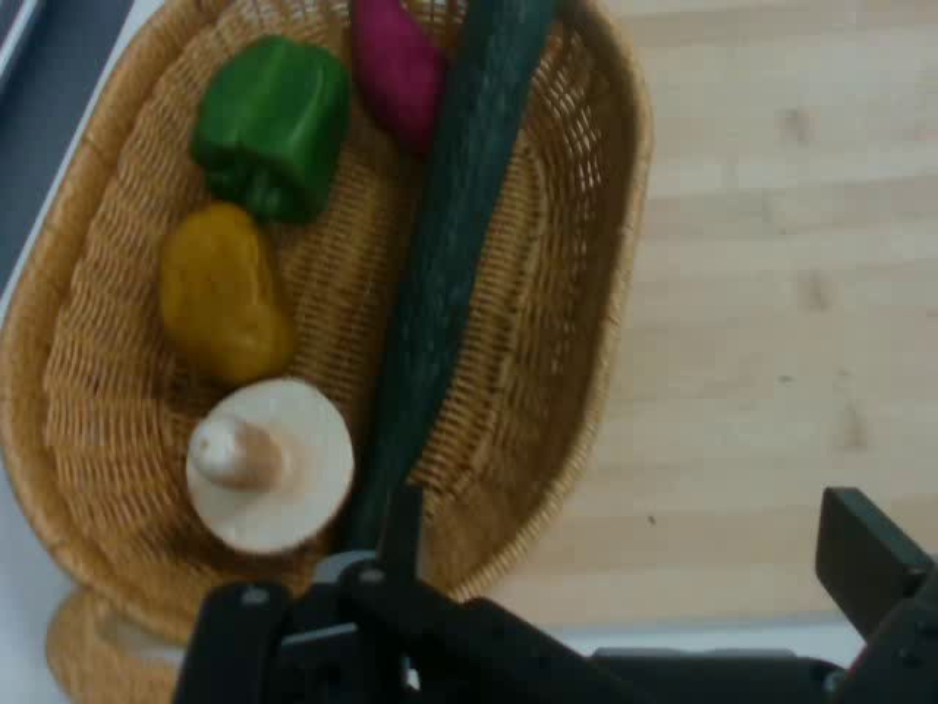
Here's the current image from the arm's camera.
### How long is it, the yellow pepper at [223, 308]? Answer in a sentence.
At full length, the yellow pepper at [223, 308] measures close to 86 mm.

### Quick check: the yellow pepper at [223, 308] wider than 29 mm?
yes

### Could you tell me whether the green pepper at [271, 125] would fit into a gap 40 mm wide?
no

